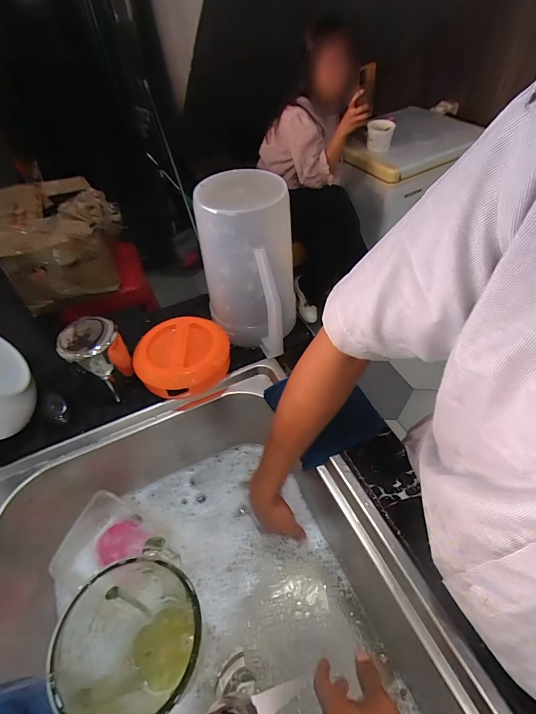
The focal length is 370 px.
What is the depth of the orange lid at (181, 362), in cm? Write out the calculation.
Edges: (132, 357), (230, 357)
Actual size ≈ 16.0 cm
Apparent size = 230 − 132 = 98 px
Distance = focal length × actual size / apparent size = 370 × 16.0 / 98 = 60.4 cm
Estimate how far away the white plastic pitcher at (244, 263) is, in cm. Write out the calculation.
Edges: (256, 169), (269, 359)
Actual size ≈ 29.7 cm
Apparent size = √((269 − 256)² + (359 − 169)²) = 190 px
Distance = focal length × actual size / apparent size = 370 × 29.7 / 190 = 57.8 cm
